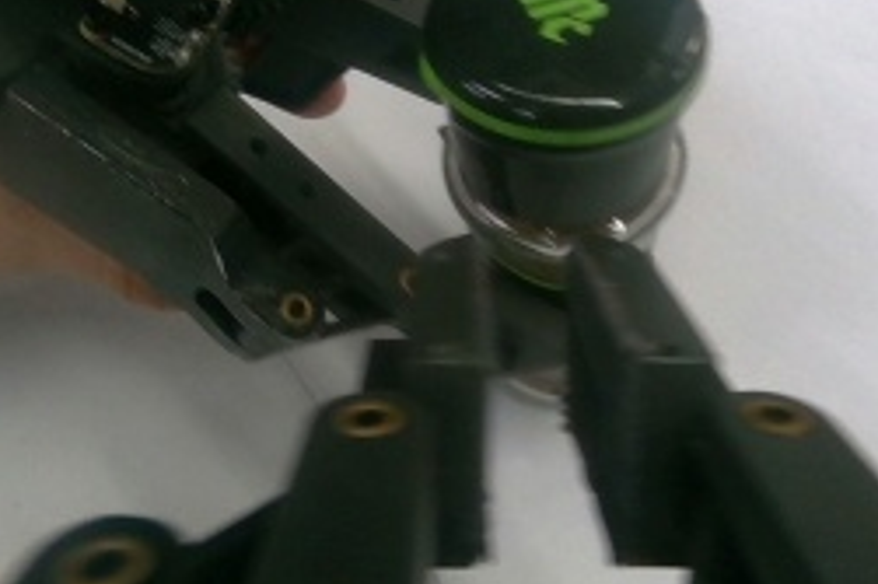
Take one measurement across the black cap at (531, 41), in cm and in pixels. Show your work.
True size ≈ 3.8 cm
Edge pixels: (425, 41), (704, 41)
Size in pixels = 704 - 425 = 279 px
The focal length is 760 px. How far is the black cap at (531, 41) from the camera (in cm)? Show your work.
Depth = focal length · true size / size in pixels = 760 · 3.8 / 279 = 10.4 cm
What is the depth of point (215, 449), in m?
0.192
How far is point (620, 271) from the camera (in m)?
0.090
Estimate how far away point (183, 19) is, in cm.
10.7
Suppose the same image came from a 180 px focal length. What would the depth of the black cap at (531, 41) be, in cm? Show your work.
Depth = focal length · true size / size in pixels = 180 · 3.8 / 279 = 2.5 cm
